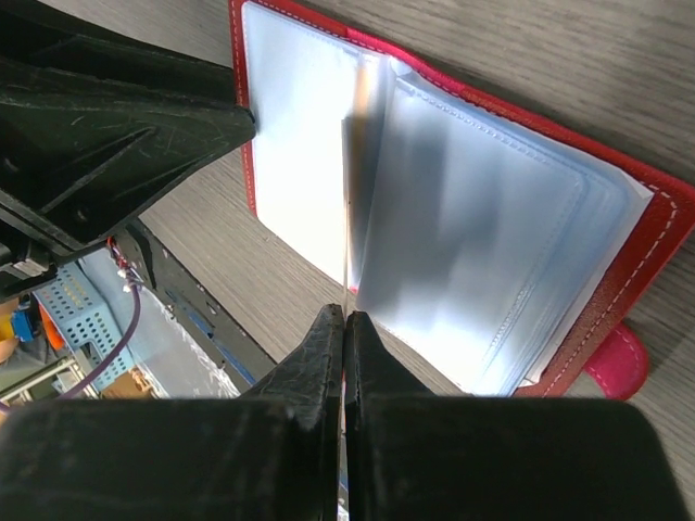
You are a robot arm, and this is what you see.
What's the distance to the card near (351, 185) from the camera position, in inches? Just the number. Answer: 6.2
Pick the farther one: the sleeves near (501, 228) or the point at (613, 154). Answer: sleeves near (501, 228)
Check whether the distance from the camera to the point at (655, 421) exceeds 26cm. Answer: no
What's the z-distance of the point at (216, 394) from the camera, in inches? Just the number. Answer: 19.8
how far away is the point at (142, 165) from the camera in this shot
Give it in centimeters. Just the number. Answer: 17.7
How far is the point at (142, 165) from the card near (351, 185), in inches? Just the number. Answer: 3.2
